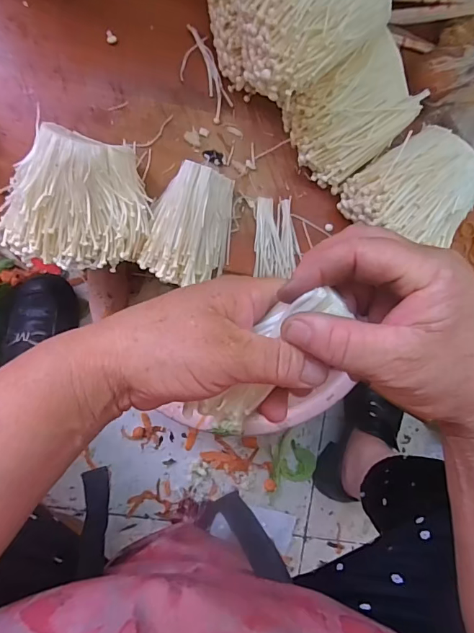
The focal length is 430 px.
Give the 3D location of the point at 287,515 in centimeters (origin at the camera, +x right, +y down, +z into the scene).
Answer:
(8.7, 34.1, 73.9)

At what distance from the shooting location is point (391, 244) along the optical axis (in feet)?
0.676

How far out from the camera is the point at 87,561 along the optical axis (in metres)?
0.357

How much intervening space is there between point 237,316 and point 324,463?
0.602 meters

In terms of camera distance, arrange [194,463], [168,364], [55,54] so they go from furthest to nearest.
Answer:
[194,463] → [55,54] → [168,364]

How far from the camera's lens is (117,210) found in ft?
1.271

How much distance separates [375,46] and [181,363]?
336mm

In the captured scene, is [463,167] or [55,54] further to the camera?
[55,54]

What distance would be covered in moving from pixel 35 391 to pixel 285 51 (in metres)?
0.306

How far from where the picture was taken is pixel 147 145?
438mm

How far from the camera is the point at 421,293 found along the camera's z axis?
0.661 ft

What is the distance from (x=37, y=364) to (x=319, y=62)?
0.305m

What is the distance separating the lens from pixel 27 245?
1.291 ft

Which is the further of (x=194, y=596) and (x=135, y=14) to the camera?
(x=135, y=14)

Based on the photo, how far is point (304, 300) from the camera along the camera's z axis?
0.708 feet

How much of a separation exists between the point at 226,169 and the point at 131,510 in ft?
1.879

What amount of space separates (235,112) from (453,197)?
0.747 ft

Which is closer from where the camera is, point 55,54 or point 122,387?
point 122,387

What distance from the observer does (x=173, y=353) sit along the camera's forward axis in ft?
0.656

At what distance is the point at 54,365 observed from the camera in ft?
0.665

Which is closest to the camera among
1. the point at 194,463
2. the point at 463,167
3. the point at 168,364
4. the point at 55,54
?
the point at 168,364

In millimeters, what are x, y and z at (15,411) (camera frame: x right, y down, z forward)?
(-102, 44, 198)

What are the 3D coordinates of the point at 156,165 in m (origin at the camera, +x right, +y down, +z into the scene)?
(-0.082, -0.154, 0.440)
